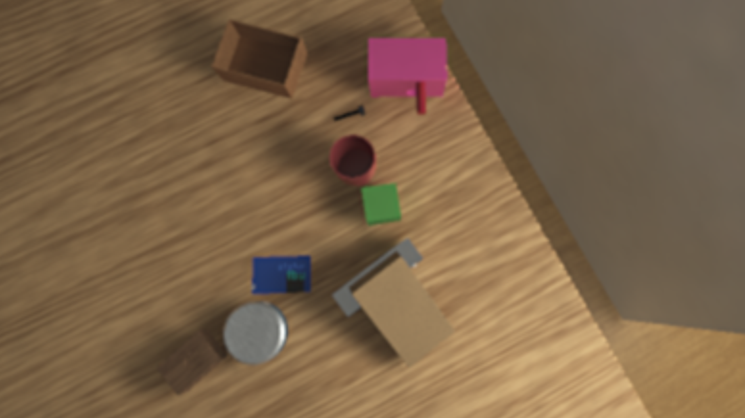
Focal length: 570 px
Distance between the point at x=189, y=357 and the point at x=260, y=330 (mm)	101mm
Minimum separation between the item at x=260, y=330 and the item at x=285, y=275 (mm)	11mm
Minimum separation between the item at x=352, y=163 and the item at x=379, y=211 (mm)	10mm
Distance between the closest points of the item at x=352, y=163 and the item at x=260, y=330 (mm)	203mm
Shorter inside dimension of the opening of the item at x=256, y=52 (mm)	77mm
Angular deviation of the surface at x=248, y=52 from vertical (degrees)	90 degrees
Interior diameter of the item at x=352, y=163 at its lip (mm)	62mm
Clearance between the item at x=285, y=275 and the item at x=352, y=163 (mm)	119mm
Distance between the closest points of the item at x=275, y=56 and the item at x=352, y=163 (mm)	117mm
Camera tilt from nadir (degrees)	9 degrees
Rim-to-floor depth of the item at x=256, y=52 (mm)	57mm
